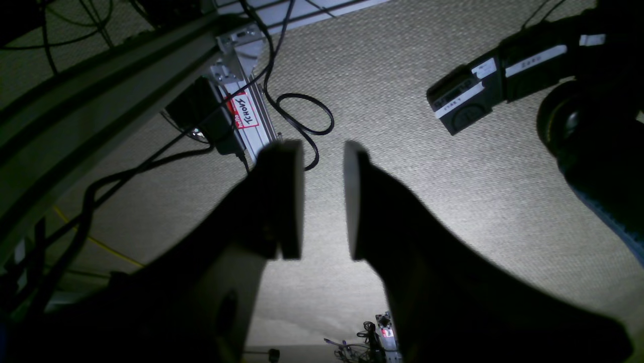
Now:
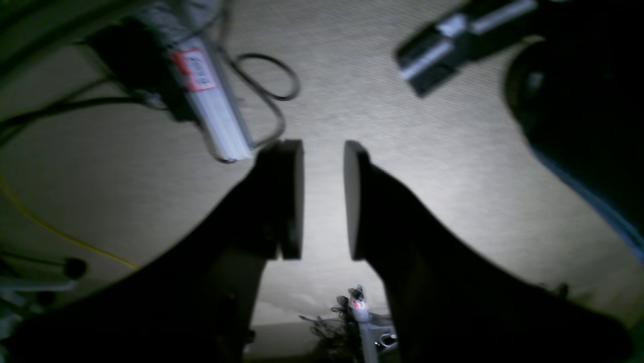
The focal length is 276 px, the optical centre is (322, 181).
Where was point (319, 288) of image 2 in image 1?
[346, 312]
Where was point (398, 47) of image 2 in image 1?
[430, 87]
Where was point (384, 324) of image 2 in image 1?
hidden
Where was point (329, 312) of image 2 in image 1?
[355, 337]
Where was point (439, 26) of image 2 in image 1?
[472, 68]
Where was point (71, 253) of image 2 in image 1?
[116, 267]
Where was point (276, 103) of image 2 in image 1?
[312, 136]
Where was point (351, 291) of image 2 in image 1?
[378, 318]
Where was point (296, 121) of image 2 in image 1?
[330, 153]
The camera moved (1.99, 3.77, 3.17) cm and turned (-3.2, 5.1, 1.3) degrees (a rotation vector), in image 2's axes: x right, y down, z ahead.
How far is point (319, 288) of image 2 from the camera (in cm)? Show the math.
Same point in image 1: (346, 312)
Lens distortion: small
Corrected for the turn = (346, 312) rotated by (3.2, -5.1, -1.3) degrees = (324, 293)
Shift in x = 324 - 319 = 5 px, too small to triangulate
Depth by eye: about 127.6 cm
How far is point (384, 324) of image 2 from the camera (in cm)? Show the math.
Same point in image 1: hidden, so can't triangulate
Depth by eye: about 138.9 cm
